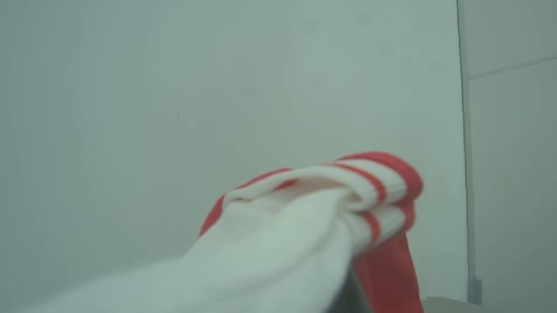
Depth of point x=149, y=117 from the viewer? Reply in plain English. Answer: Close to 48.9 cm.
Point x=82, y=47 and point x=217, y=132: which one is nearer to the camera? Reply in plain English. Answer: It's point x=82, y=47.
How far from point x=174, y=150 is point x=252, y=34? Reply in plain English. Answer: roughly 25.7 cm
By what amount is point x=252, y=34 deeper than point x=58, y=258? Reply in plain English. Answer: It's 16.0 cm farther away.
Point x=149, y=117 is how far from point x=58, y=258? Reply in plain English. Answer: Around 24.0 cm, point to point.
